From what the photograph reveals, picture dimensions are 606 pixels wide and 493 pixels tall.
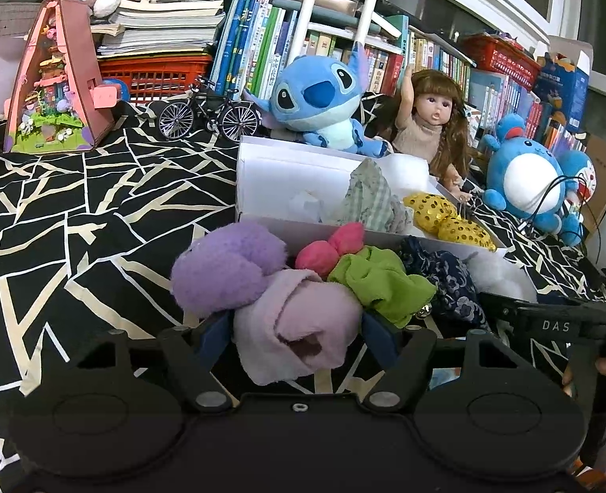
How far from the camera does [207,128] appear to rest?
44.8 centimetres

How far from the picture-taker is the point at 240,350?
0.437 feet

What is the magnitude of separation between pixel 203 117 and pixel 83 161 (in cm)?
21.6

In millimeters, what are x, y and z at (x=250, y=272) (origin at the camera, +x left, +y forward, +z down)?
(26, 143, 13)

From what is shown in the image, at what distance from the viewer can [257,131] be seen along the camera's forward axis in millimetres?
485

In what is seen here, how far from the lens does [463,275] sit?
21.2cm

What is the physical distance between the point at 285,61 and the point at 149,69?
24.5 centimetres

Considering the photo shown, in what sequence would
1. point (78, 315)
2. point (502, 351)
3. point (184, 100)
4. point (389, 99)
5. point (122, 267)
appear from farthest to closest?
1. point (389, 99)
2. point (184, 100)
3. point (122, 267)
4. point (78, 315)
5. point (502, 351)

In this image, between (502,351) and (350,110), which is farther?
(350,110)

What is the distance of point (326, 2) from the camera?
0.42 meters

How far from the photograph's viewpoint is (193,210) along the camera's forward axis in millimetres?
256

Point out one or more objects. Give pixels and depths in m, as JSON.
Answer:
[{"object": "striped green cloth", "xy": [368, 199], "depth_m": 0.238}, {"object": "pale pink cloth", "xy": [297, 326], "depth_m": 0.129}, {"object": "gold sequined star", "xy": [448, 219], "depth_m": 0.300}, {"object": "navy floral cloth", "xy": [444, 278], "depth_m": 0.199}, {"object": "white box", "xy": [262, 171], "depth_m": 0.359}]

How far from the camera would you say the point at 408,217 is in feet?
0.89

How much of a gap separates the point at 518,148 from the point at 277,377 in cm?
65.5

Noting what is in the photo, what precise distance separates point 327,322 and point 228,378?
2.35 inches

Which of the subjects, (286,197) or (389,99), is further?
(389,99)

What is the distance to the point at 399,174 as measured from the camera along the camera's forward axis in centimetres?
33.7

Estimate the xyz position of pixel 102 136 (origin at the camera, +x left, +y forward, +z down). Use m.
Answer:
(0.307, 0.354, -0.168)
